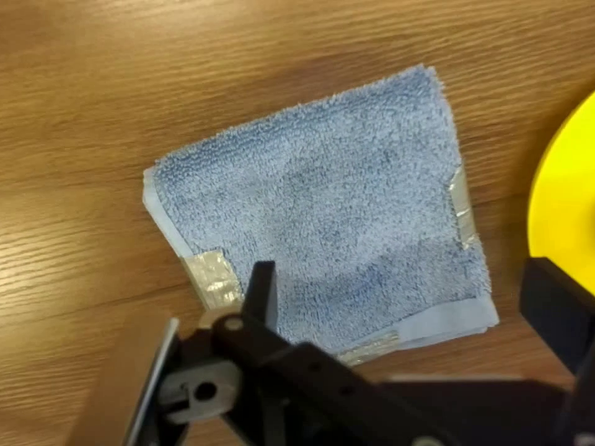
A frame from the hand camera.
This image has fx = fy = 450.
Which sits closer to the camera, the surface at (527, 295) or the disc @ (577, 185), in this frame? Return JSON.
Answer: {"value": "surface at (527, 295)"}
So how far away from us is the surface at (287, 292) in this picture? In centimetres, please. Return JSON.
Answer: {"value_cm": 27.9}
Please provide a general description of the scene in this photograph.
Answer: A blue cloth with strips of shiny tape along its edges lies on a brown wood-grain surface. A bright yellow rounded object is partly visible at the right side. Dark gripper parts extend into the view from the bottom.
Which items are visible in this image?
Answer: A blue cloth with tape on it, part of a yellow rounded object, black gripper parts and a wood-grain surface are visible.
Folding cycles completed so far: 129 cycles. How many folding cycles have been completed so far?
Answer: 129 cycles
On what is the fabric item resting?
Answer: The fabric item is resting on a brown wood-grain surface.
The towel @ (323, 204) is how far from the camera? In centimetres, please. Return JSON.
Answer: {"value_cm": 26.2}
